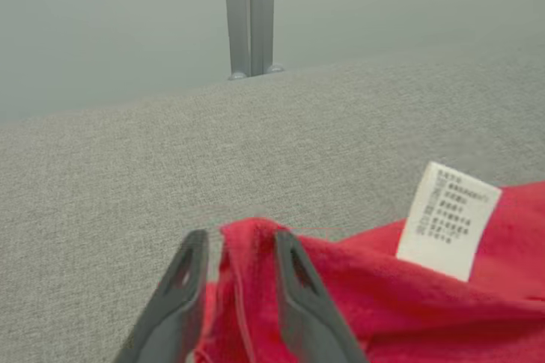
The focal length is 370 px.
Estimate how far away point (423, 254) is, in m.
0.118
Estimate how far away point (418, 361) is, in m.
0.135
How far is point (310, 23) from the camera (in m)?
0.604
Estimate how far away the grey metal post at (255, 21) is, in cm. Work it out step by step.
Physical span ≈ 7.5 cm
Edges: (227, 21), (273, 21)
Apparent span = 273 - 227 = 46 px
Distance from the camera = focal length * physical span / apparent span = 370 * 7.5 / 46 = 60.3 cm
